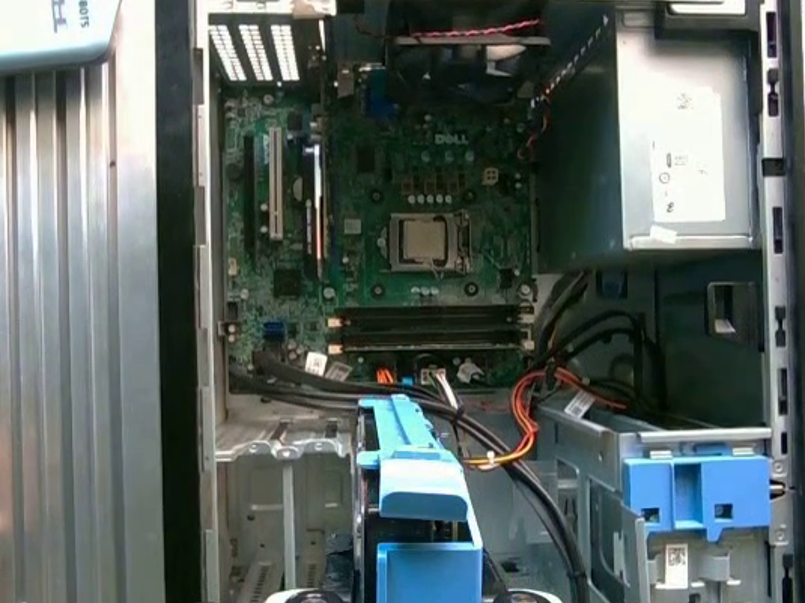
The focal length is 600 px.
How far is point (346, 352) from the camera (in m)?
0.457
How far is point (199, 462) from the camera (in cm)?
31.2
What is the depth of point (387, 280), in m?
0.470
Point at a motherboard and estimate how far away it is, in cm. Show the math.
Position in the image: (381, 247)
Opposite edges: (227, 232), (533, 232)
Size in pixels = 533 − 227 = 306 px
Real size ≈ 24.3 cm
Distance = focal length × real size ÷ size in pixels = 600 × 24.3 ÷ 306 = 47.6 cm
